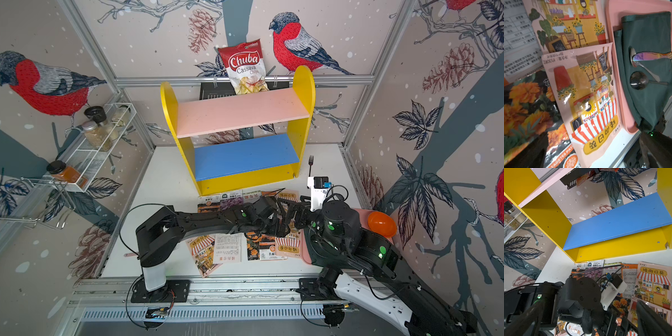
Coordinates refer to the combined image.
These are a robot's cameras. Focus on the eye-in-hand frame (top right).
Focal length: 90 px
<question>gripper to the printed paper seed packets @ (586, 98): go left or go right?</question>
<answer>left</answer>
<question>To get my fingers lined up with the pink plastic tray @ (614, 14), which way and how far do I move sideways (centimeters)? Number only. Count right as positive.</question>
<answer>4</answer>
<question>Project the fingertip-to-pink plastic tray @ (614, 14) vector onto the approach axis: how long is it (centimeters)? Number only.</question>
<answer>14</answer>
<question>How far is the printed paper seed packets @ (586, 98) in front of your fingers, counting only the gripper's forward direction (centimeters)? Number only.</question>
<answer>5</answer>
